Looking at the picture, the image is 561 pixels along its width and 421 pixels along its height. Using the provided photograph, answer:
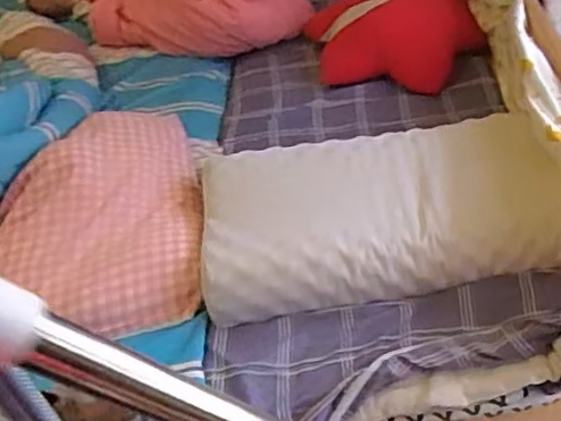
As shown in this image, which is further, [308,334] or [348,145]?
[348,145]

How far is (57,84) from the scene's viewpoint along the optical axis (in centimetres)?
129.9

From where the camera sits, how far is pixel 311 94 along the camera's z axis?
56.43 inches

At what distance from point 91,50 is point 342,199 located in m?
0.842

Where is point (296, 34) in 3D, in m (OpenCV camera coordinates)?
(0.044, -0.411, 1.586)

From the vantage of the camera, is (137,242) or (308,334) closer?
(308,334)

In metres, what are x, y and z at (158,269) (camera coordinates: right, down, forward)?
(-0.169, 0.085, 1.029)

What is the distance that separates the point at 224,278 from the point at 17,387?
1.372 ft

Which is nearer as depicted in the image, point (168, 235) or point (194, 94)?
point (168, 235)

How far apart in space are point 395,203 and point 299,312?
0.275 metres

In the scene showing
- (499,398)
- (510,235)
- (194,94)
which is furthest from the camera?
(194,94)

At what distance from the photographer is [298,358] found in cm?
92.3

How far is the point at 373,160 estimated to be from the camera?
112.1 centimetres

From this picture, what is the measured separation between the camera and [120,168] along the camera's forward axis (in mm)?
1152

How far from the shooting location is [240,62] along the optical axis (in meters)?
1.592

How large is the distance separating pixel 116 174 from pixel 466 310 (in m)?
0.591

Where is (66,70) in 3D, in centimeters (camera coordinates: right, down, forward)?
(-41.6, -28.2, 145.2)

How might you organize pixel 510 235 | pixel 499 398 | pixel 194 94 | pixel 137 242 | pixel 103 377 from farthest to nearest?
pixel 194 94
pixel 137 242
pixel 510 235
pixel 499 398
pixel 103 377

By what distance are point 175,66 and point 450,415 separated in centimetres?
103.7

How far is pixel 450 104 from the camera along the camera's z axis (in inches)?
51.91

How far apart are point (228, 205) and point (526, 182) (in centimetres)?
49.6

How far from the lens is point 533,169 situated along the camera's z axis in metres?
1.063

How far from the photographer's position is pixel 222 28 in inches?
62.75
